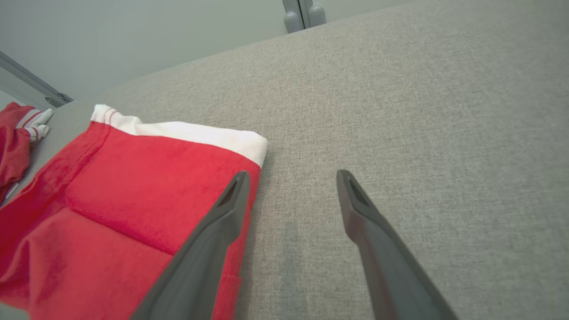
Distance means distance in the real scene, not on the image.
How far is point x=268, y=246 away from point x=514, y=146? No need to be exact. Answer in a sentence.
That's roughly 0.18 m.

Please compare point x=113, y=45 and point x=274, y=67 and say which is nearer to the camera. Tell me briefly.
Looks like point x=274, y=67.

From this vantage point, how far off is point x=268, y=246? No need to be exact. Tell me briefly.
Around 0.15 m.

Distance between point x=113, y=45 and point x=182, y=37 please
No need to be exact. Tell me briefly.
Around 0.24 m.

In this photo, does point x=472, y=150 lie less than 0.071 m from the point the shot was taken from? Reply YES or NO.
NO.

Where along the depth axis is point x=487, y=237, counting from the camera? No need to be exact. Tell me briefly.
Approximately 0.12 m.

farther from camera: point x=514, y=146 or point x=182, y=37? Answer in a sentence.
Point x=182, y=37 is the more distant one.

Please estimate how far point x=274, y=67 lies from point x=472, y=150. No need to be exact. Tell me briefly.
Best guess: 0.20 m.

